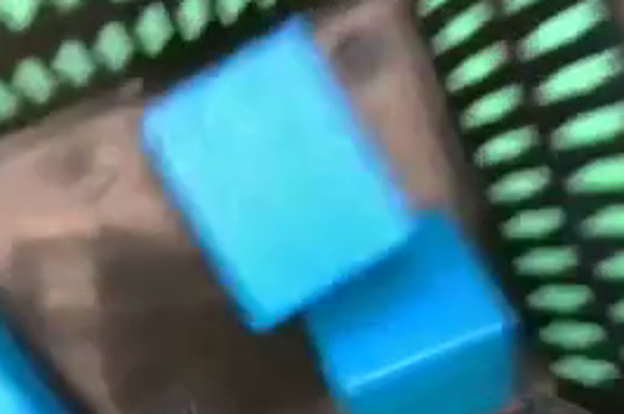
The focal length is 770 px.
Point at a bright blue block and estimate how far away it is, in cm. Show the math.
Position in the image: (283, 189)
Opposite edges: (191, 226), (362, 126)
Size in pixels = sqrt((362 - 191)^2 + (226 - 126)^2) = 198 px
Actual size ≈ 2.8 cm
Distance = focal length * actual size / size in pixels = 770 * 2.8 / 198 = 10.9 cm
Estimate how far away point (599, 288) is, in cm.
11.4
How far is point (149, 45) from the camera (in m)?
0.118
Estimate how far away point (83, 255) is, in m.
0.135
